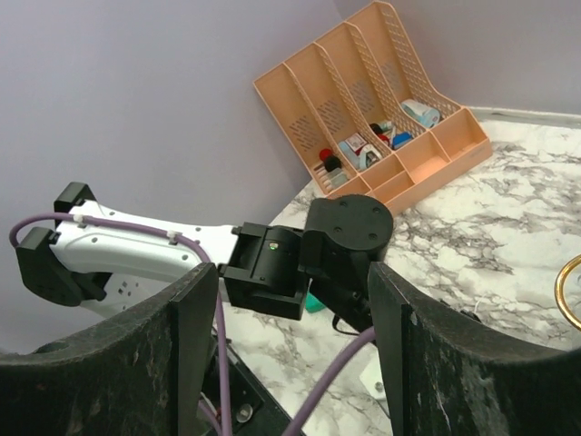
Between the surface at [233, 117] and the surface at [275, 340], the object deeper in the scene is the surface at [233, 117].
The surface at [545, 141] is at a depth of 71 centimetres.
In camera coordinates, the surface at [145, 258] has a depth of 39 centimetres.
The 3D distance between the surface at [545, 141] and the surface at [148, 133] comes to 76 centimetres.
Seen from the camera, the surface at [345, 287] lies at a depth of 33 centimetres.
Measured point to point, the surface at [233, 117] and the surface at [345, 287] are 65 centimetres apart.
